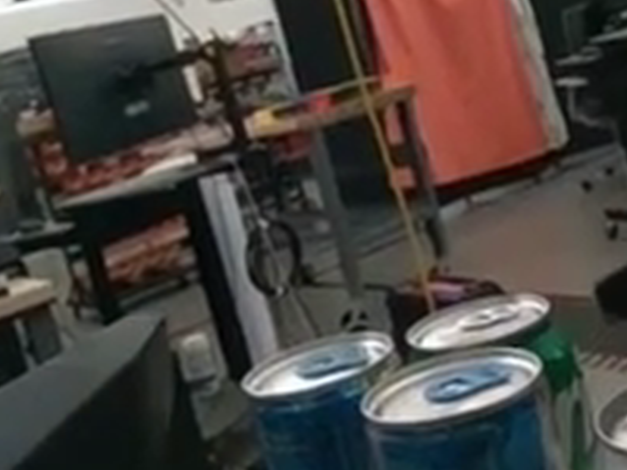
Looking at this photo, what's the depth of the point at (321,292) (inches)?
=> Roughly 170.1in
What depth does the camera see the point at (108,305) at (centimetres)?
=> Roughly 345.5cm
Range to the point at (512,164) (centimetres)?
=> Roughly 532.3cm
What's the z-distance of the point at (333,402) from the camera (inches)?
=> Roughly 12.6in
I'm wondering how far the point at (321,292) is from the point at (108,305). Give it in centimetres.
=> Roughly 112.5cm
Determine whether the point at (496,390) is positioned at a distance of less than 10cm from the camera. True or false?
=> False
